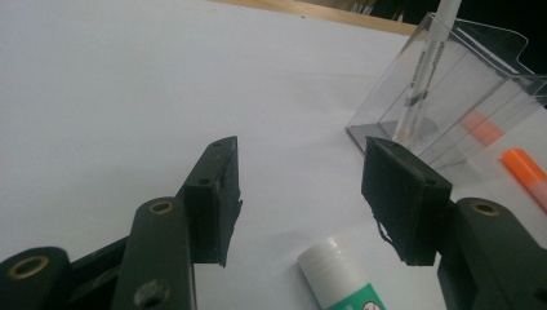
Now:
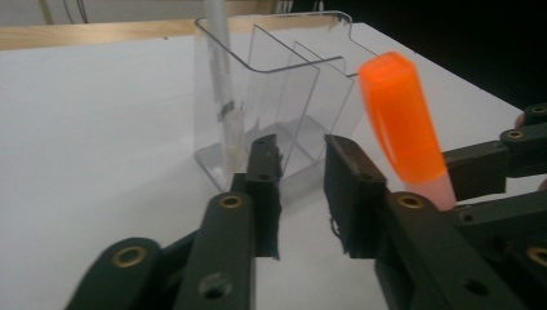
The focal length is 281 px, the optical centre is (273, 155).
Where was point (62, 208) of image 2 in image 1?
[251, 145]
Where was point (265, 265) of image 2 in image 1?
hidden
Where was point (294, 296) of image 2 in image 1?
hidden
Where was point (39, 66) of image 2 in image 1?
[207, 18]
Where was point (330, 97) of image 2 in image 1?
[506, 109]
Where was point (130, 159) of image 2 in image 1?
[293, 119]
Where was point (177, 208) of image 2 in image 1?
[337, 171]
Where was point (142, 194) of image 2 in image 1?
[308, 151]
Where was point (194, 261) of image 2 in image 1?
on the gripper
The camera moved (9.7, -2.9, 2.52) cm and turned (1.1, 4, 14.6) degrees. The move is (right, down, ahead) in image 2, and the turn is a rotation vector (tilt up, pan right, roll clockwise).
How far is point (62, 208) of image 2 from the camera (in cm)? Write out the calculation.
In image 1: (251, 145)
Lens distortion: small
Corrected for the turn = (251, 145) rotated by (-1.1, -4, -14.6) degrees = (230, 159)
Parallax in x = 230 − 62 = 168 px
Pixels from centre = 230 − 273 = -43 px
Depth = (focal length × move right − pixels from centre × move ahead) ÷ parallax = (281 × 9.7 − (-43) × 2.52) ÷ 168 = (2725.7 − (-108.36)) ÷ 168 = 2834.06 ÷ 168 = 16.9 cm
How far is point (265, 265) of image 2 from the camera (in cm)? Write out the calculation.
In image 1: hidden, so can't triangulate
Depth ≈ 16.7 cm
